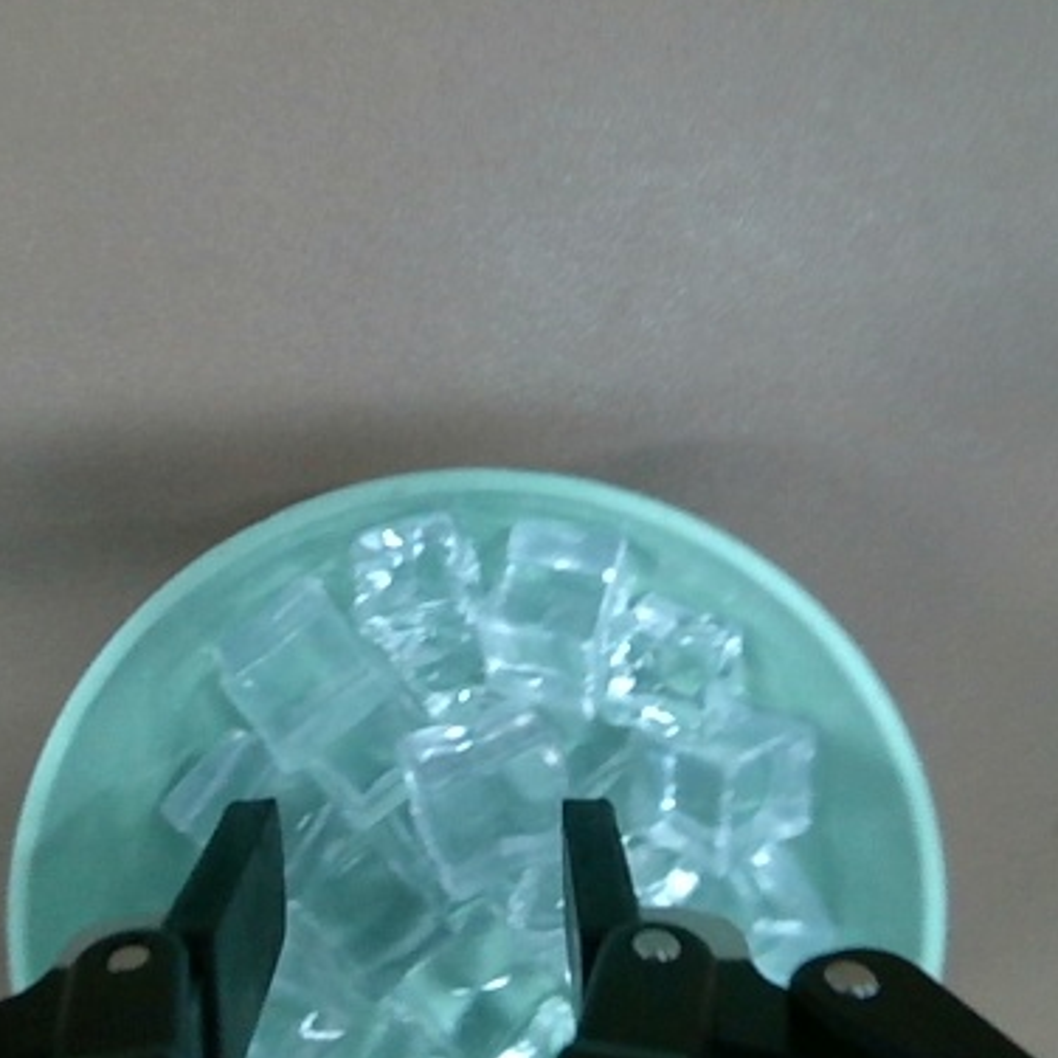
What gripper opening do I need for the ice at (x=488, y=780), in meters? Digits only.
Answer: 0.026
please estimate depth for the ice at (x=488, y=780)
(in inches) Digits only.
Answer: 7.1
